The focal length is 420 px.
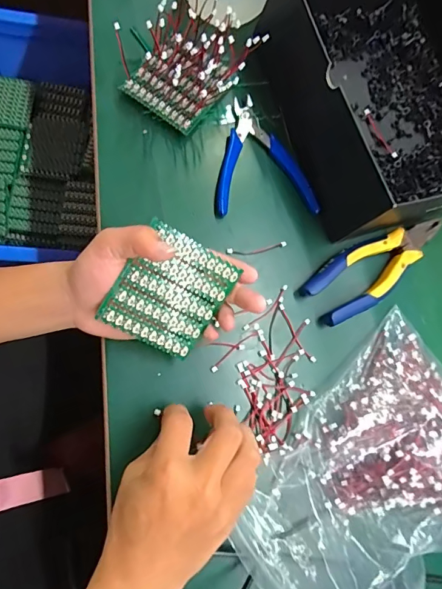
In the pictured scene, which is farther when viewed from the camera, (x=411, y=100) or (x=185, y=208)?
(x=411, y=100)

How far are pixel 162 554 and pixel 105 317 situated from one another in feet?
0.52

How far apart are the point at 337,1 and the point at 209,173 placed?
228 mm

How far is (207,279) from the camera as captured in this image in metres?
0.32

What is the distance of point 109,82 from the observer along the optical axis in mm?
388

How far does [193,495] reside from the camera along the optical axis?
26.8 centimetres

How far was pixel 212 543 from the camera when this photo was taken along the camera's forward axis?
28.2 cm

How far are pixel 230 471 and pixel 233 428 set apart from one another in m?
0.03

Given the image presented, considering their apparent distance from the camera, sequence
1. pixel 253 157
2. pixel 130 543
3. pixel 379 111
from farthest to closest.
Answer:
pixel 379 111 > pixel 253 157 > pixel 130 543

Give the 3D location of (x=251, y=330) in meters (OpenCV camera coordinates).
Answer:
(0.025, 0.032, 0.375)

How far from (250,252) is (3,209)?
393 mm

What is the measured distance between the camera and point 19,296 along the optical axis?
0.32m

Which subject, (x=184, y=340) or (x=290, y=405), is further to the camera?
(x=290, y=405)

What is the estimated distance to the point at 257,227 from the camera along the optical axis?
1.307 feet

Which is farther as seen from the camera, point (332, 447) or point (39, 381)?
point (39, 381)

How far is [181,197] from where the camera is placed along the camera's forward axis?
39.6cm

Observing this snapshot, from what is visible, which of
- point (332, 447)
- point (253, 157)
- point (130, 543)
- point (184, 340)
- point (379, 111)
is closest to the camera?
point (130, 543)

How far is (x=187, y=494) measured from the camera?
0.27 m

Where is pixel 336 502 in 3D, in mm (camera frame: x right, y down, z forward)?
(90, 166, 351)

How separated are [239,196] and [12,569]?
0.45m

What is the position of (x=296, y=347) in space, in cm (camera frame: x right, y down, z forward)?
(6.5, 4.7, 38.2)

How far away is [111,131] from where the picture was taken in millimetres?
388

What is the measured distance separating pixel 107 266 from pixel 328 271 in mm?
203
